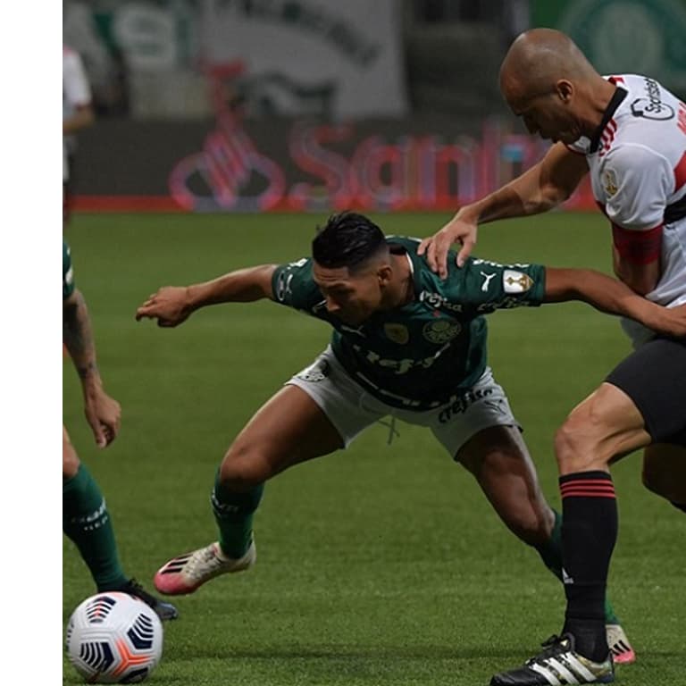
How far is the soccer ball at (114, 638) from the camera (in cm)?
1164.8
